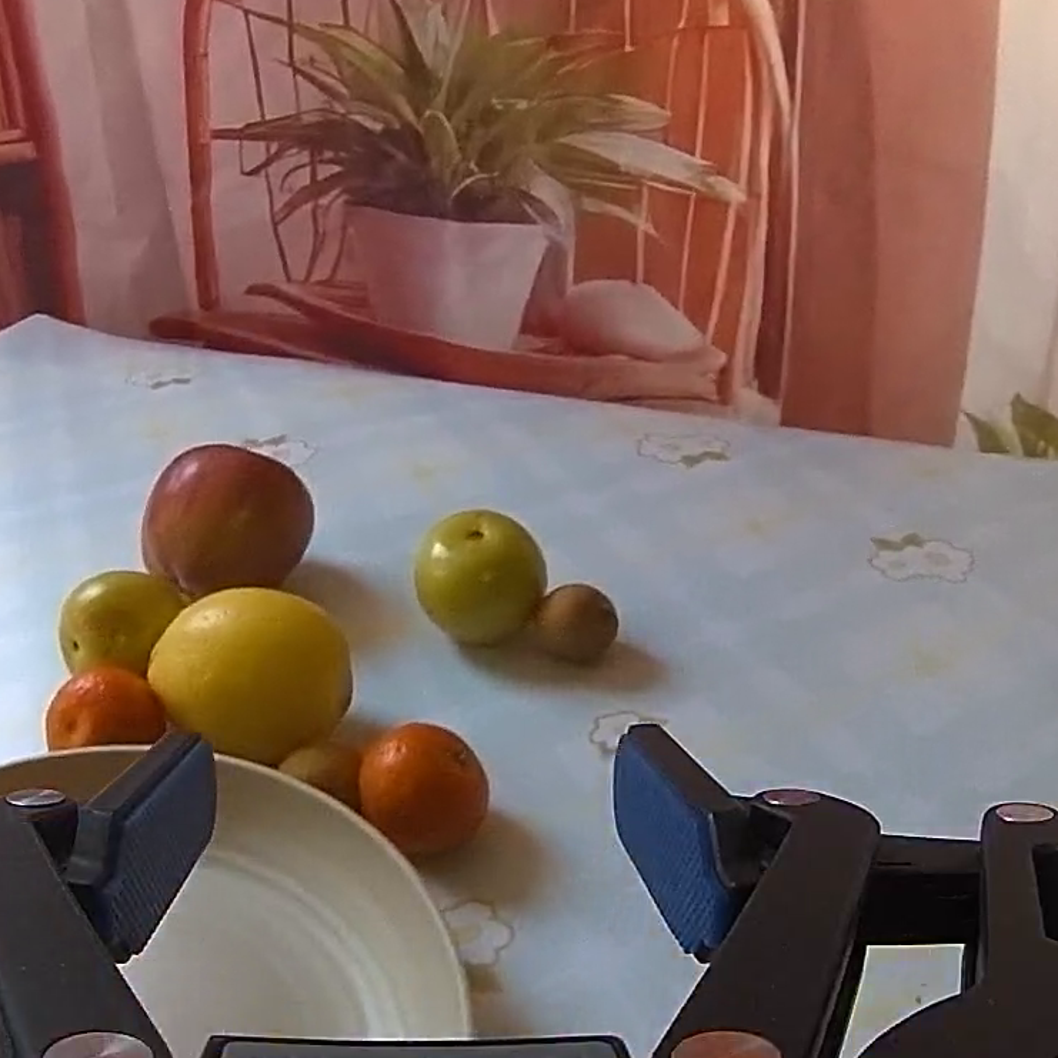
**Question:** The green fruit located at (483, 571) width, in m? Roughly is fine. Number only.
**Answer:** 0.05

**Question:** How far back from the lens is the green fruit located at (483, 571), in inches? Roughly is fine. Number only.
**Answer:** 14

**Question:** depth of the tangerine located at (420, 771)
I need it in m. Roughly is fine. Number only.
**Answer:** 0.29

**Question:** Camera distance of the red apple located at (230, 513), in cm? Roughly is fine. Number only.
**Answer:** 39

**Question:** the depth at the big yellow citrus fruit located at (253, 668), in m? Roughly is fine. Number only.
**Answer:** 0.31

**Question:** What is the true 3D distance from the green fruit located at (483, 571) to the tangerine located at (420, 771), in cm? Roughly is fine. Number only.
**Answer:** 9

